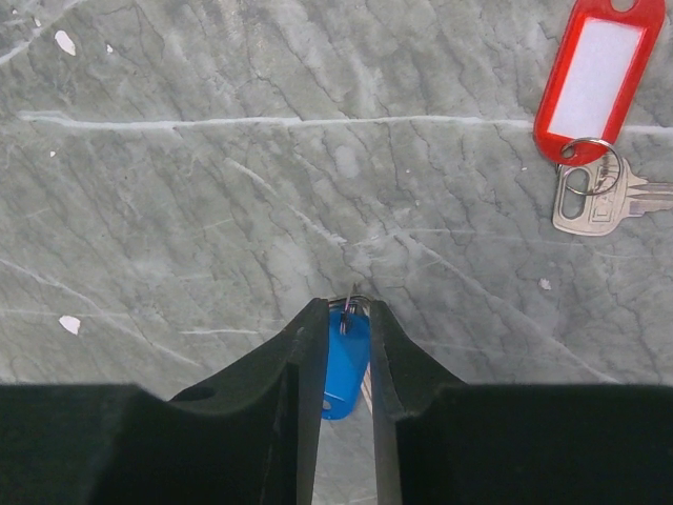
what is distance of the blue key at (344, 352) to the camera Looks like 6.4 in.
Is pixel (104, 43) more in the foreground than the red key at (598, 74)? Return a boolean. false
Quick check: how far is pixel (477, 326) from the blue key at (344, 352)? roughly 1.9 in
